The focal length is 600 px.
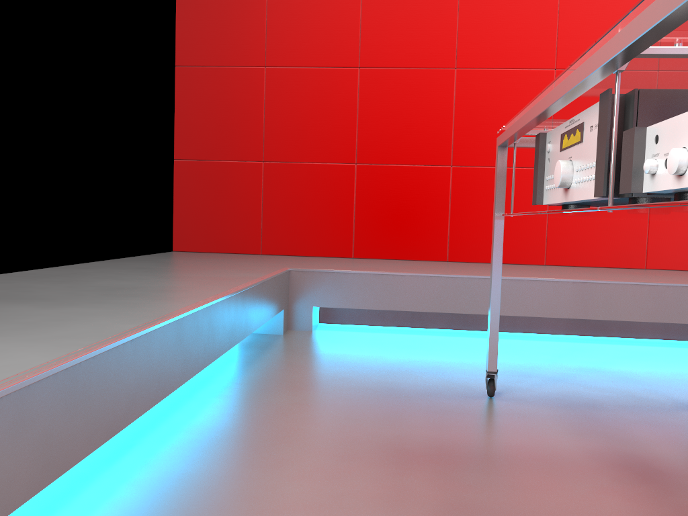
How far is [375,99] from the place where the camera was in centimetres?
312

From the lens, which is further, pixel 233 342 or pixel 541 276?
pixel 541 276

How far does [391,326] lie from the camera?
258 cm

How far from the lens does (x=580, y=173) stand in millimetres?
944

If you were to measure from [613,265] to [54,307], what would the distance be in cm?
269

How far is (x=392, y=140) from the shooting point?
3.12 metres

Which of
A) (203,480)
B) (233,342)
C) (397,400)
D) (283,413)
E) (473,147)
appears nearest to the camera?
(203,480)

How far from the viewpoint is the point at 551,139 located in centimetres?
113

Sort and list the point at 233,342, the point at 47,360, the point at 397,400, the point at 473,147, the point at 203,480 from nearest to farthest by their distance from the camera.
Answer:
the point at 47,360 → the point at 203,480 → the point at 397,400 → the point at 233,342 → the point at 473,147

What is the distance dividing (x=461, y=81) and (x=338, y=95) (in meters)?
0.64

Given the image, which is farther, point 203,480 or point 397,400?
point 397,400

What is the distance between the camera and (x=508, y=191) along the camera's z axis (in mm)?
3082

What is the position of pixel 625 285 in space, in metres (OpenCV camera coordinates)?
(1.08, 0.10, 2.28)

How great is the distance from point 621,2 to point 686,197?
278 centimetres

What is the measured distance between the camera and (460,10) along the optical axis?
10.0 ft

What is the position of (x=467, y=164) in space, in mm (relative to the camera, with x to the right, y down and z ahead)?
(644, -487, 3094)

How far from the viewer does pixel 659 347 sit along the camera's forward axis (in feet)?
7.59

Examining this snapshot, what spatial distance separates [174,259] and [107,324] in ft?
5.54

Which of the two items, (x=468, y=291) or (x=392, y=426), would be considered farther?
(x=468, y=291)

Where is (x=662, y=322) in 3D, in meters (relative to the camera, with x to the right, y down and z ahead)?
(1.32, 0.27, 2.47)

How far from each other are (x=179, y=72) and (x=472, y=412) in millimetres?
2538

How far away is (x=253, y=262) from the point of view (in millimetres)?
2684

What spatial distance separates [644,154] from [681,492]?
67cm
